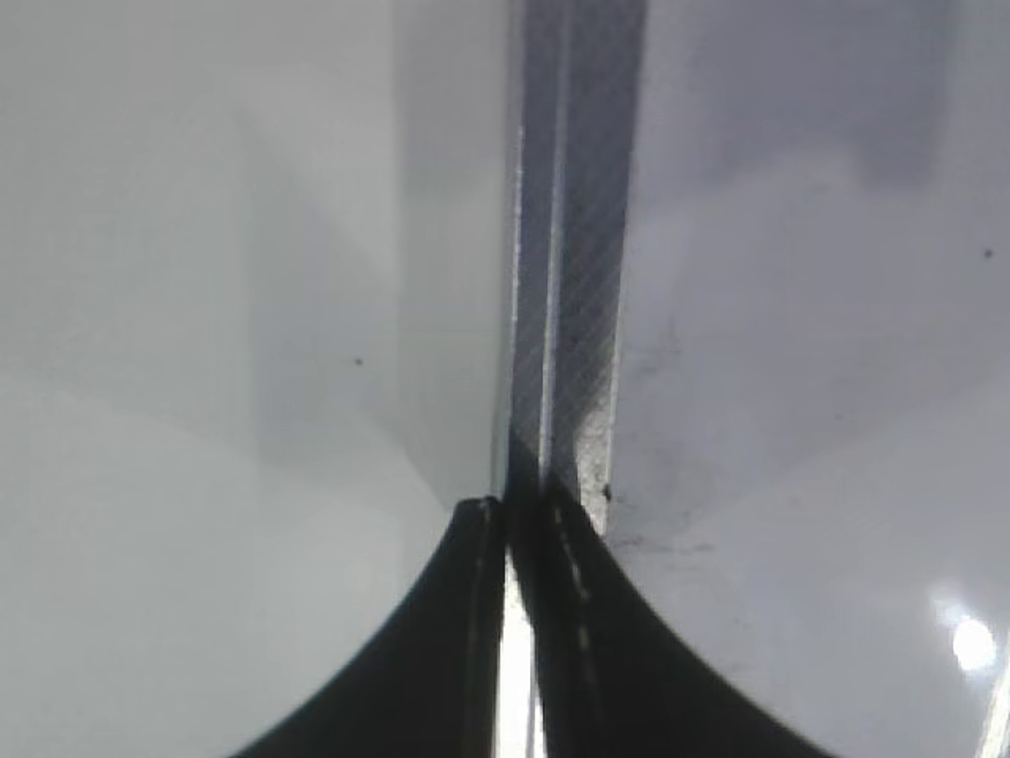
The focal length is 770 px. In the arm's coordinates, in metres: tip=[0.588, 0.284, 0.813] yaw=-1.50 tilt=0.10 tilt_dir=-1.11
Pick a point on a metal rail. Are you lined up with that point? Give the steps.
Metal rail: at (576, 237)
Going straight down, the gripper lands at: (517, 555)
Offset right in the image ≈ 0.008 m
Offset up in the image ≈ 0.053 m
Image right, in the arm's axes = (cos(yaw), sin(yaw)) = (cos(-1.50), sin(-1.50)) = (0.071, -0.997)
Image up, in the arm's axes = (-sin(yaw), cos(yaw)) = (0.997, 0.071)
Move = offset right * image right + offset up * image up = 0.008 * (0.071, -0.997) + 0.053 * (0.997, 0.071) = (0.053, -0.004) m
Goal = tip + move = (0.588, 0.284) + (0.053, -0.004) = (0.641, 0.280) m
Distance to move = sqrt(0.053^2 + (-0.004)^2) = 0.053 m
Lined up (within 0.02 m)? 0.053 >= 0.02, so no
